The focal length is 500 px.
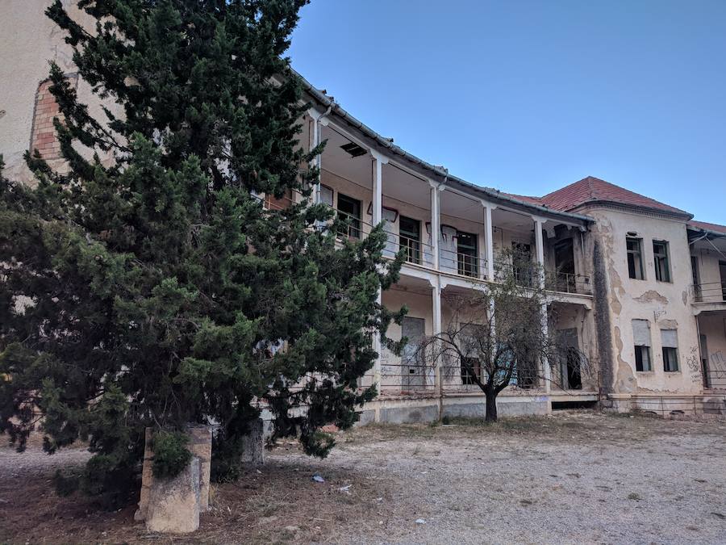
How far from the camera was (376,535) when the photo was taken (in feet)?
14.0

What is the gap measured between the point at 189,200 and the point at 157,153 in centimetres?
48

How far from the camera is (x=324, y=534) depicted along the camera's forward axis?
4250 mm

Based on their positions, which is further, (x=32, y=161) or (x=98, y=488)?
(x=32, y=161)

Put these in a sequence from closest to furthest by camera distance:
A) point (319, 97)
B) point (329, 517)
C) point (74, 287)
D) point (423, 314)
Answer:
point (74, 287), point (329, 517), point (319, 97), point (423, 314)

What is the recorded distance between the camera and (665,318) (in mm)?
18641

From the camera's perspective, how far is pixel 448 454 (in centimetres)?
860

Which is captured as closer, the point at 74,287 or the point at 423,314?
the point at 74,287

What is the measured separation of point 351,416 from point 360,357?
69 cm

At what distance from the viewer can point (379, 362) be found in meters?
13.8

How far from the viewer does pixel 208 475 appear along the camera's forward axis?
4.48 m

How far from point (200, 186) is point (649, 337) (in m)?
18.6

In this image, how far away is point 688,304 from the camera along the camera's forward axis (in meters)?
19.1

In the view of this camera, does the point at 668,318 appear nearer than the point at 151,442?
No

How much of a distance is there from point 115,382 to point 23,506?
1750 mm

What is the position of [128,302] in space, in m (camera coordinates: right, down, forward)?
(-1.67, 0.21, 3.60)

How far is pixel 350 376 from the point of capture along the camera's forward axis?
568 centimetres

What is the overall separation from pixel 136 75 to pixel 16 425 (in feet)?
11.4

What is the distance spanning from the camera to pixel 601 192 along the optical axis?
1967cm

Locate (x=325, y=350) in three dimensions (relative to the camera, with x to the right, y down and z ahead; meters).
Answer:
(-0.36, 0.74, 4.84)

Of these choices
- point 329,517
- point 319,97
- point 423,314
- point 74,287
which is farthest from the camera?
point 423,314

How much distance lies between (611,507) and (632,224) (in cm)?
1623

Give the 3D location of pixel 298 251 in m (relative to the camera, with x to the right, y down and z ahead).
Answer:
(-0.69, -0.23, 5.42)
